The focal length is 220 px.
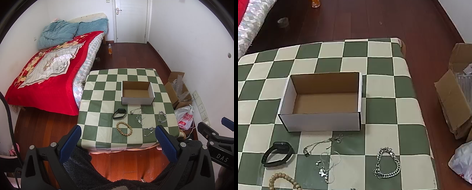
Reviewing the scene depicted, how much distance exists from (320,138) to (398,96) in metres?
0.228

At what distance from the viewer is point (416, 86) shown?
3.922 feet

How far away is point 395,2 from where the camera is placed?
1868 mm

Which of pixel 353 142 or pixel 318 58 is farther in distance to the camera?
pixel 318 58

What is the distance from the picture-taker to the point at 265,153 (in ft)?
1.544

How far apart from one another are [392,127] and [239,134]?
1.296 ft

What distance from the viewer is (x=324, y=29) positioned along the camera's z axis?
159.9 cm

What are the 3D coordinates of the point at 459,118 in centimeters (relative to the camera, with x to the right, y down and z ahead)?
(44.3, 9.2, 87.3)

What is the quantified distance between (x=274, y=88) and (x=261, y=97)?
0.149ft

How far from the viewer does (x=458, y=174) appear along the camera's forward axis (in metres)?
0.850

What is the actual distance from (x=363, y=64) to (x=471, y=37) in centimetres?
94.6

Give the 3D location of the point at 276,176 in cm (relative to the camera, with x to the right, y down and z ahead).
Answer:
(-17.6, 17.0, 44.3)

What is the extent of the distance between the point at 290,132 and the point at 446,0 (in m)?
1.625

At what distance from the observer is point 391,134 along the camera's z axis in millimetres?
500

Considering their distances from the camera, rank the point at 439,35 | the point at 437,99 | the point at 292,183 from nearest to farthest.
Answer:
the point at 292,183 < the point at 437,99 < the point at 439,35

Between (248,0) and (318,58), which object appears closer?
(318,58)

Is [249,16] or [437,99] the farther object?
[437,99]

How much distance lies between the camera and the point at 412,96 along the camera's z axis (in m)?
0.570

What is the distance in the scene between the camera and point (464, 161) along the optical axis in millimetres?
795

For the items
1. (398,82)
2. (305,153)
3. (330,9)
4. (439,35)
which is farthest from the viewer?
(330,9)

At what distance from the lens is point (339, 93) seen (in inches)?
23.03

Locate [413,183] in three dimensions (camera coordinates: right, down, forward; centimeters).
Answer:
(11.9, 18.2, 42.1)

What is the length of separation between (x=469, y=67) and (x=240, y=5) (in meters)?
1.207
